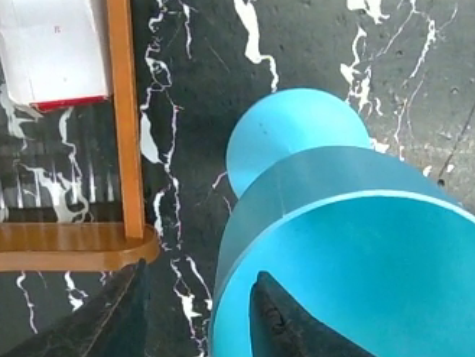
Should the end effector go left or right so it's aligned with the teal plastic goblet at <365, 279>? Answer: right
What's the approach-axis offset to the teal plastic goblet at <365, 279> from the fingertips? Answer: about 0.037 m
